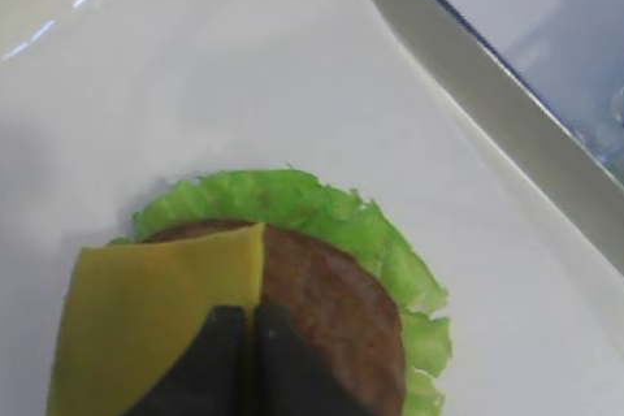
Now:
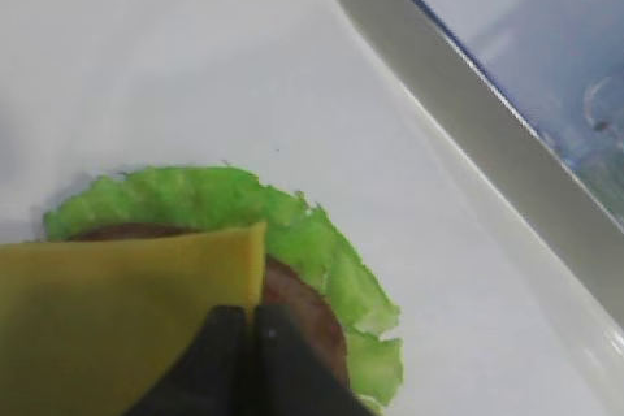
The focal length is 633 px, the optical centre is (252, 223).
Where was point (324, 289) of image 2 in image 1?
[379, 274]
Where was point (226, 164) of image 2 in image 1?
[290, 166]
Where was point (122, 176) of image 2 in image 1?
[198, 179]
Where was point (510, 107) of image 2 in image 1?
[545, 109]
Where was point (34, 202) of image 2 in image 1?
[119, 204]
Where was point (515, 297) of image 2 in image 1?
[554, 282]
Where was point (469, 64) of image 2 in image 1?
[507, 71]
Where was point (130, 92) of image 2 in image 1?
[200, 107]
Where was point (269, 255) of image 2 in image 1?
[328, 246]
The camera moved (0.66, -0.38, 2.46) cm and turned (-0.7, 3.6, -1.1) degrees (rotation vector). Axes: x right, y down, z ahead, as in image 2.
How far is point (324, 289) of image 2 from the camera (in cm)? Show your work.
Match in image 1: (379, 274)
Lens distortion: small
With the camera's turn undone = (379, 274) rotated by (0.7, -3.6, 1.1) degrees = (337, 268)
Parallax in y = 268 - 289 = -21 px
Pixels from centre = 268 - 223 = 45 px
Depth = (focal length × move down - pixels from centre × move ahead) / parallax = (633 × (-0.38) - 45 × 2.46) / (-21) = (-240.54 - 110.7) / (-21) = -351.24 / (-21) = 16.7 cm
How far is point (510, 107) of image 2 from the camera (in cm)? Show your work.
Match in image 1: (545, 109)
Lens distortion: small
With the camera's turn undone = (545, 109) rotated by (0.7, -3.6, 1.1) degrees = (501, 109)
Parallax in x = 501 - 510 = -9 px, too small to triangulate
Depth ≈ 18.1 cm
